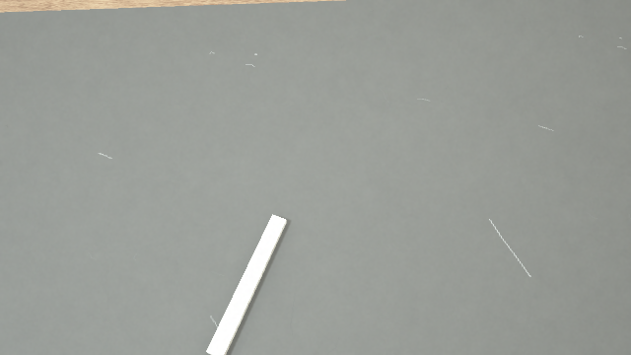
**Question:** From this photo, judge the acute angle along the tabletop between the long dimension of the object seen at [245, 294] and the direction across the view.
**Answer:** 69 degrees.

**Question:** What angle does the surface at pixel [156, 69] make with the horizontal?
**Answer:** 0 degrees.

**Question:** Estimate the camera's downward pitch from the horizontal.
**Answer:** 59 degrees.

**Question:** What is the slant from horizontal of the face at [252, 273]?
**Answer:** 0 degrees.

